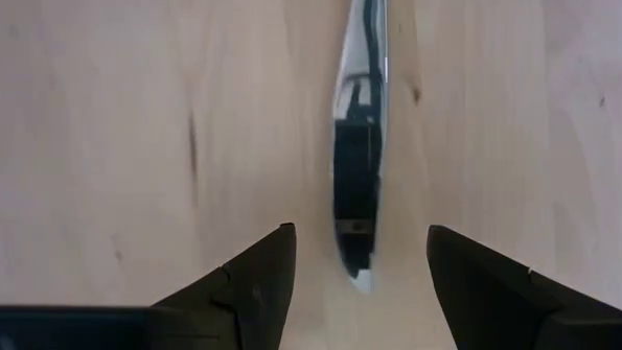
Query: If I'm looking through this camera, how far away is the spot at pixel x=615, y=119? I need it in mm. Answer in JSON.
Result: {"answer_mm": 133}
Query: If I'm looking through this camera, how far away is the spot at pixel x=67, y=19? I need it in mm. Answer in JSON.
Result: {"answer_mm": 138}
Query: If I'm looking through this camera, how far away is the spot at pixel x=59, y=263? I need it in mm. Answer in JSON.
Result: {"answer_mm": 144}
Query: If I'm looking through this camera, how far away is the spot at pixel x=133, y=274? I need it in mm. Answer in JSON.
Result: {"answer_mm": 143}
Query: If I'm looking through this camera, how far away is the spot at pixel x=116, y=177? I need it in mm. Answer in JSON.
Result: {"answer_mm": 141}
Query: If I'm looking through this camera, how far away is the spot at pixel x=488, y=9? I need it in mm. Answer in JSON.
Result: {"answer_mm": 134}
